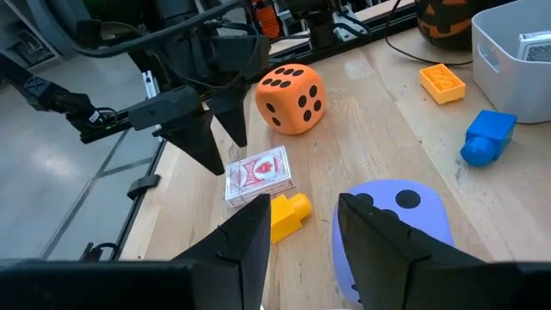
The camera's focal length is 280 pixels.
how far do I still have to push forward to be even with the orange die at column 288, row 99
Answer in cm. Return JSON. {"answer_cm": 29.1}
